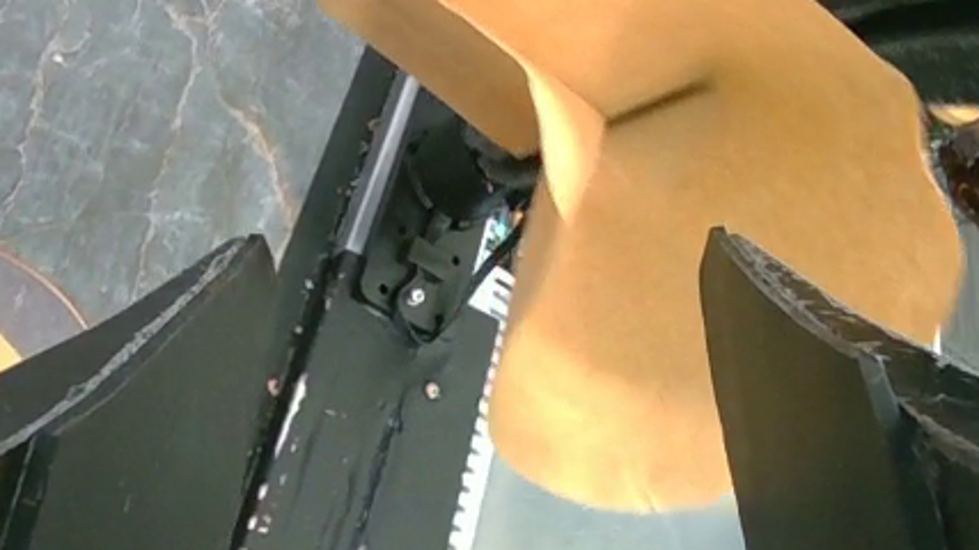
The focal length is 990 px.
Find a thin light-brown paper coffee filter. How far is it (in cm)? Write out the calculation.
Location: (714, 115)
Endpoints: (524, 240), (912, 87)
Apparent size = √((912 − 524)² + (240 − 87)²) = 417 px
Actual size ≈ 7.1 cm
Distance = focal length × actual size / apparent size = 990 × 7.1 / 417 = 16.9 cm
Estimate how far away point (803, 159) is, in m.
0.170
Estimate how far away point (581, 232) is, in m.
0.169
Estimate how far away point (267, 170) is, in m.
0.561
